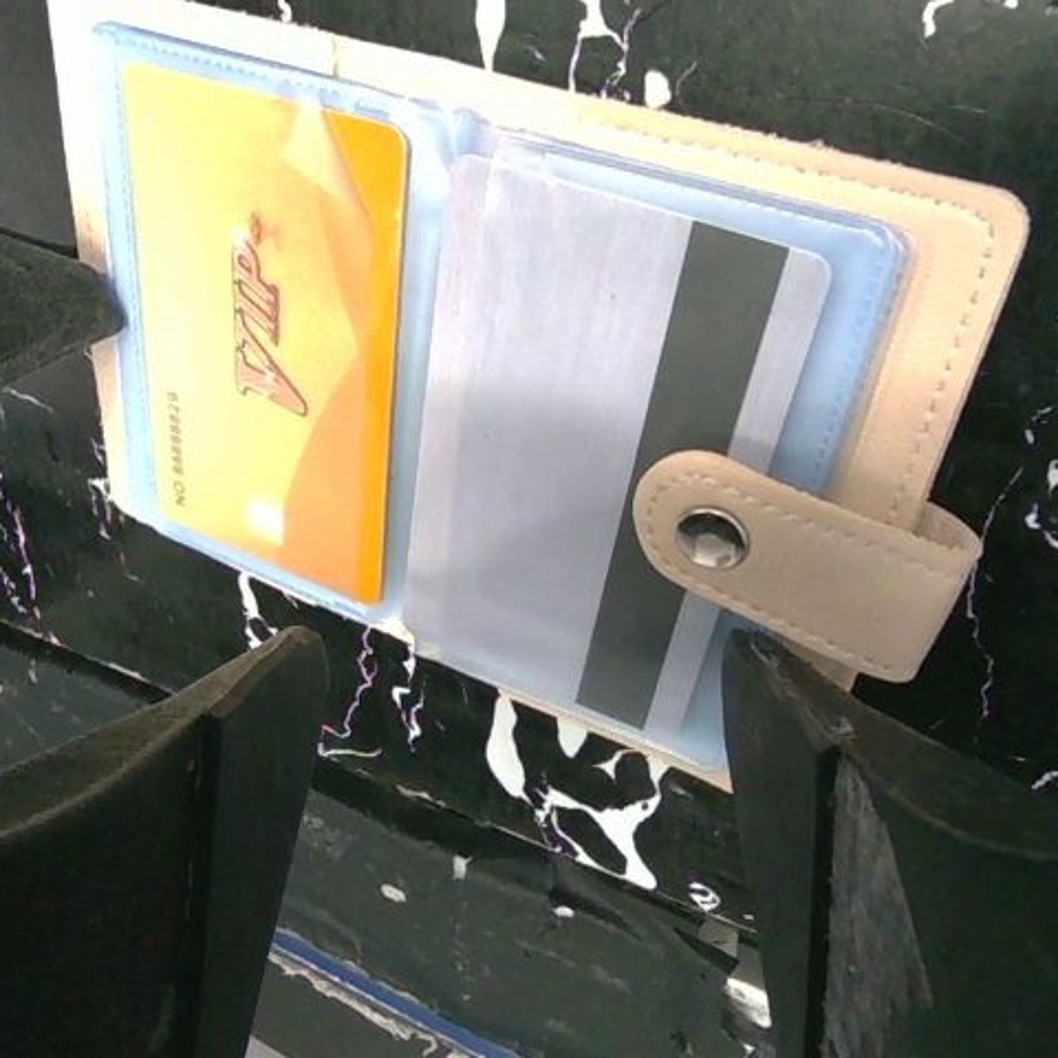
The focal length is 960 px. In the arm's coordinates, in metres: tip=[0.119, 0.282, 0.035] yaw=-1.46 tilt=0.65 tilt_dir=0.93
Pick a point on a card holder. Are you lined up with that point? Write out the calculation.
Card holder: pixel (536, 314)
Where the gripper would land, going straight down: (562, 610)
Error right in the image ≈ -0.004 m
Error up in the image ≈ 0.049 m
Image right, in the arm's axes = (cos(yaw), sin(yaw)) = (cos(-1.46), sin(-1.46)) = (0.111, -0.994)
Image up, in the arm's axes = (-sin(yaw), cos(yaw)) = (0.994, 0.111)
Move = error right × image right + error up × image up = -0.004 × (0.111, -0.994) + 0.049 × (0.994, 0.111) = (0.048, 0.009) m
Target = tip + move = (0.119, 0.282) + (0.048, 0.009) = (0.167, 0.291) m
Distance to move = √(0.048² + 0.009²) = 0.049 m
Lined up (within 0.02 m)? 0.049 ≥ 0.02, so no
